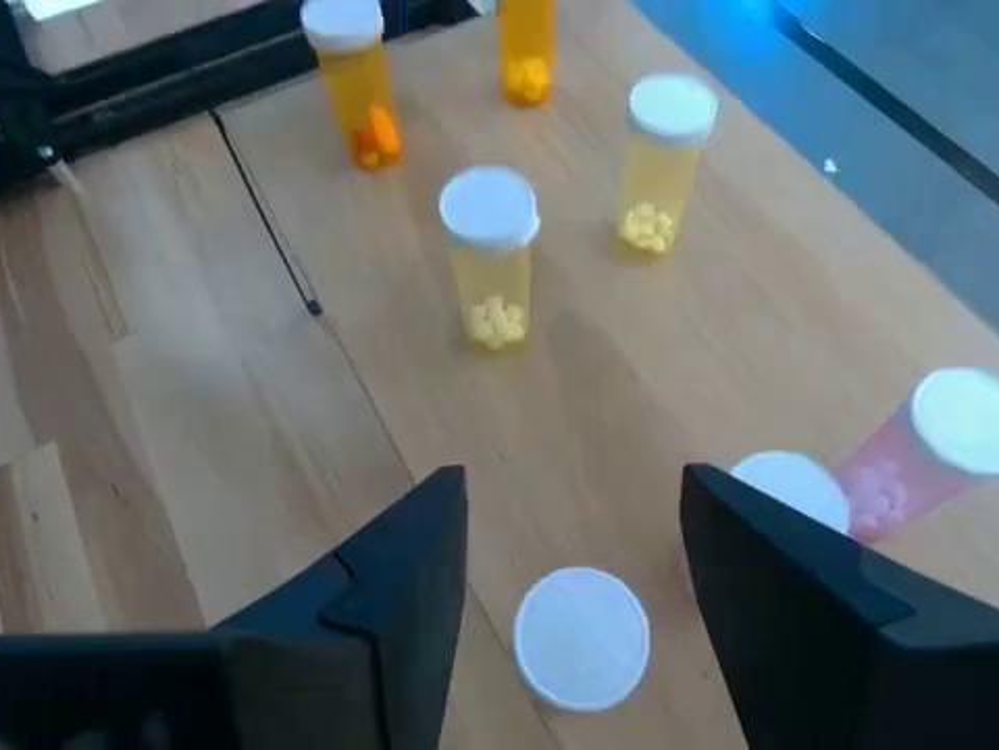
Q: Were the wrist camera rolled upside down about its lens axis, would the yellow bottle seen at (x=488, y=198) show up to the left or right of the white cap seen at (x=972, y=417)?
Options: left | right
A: right
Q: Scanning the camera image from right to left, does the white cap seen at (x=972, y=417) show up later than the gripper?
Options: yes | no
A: no
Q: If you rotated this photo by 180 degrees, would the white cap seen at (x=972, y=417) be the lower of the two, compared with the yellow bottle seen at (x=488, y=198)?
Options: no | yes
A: no
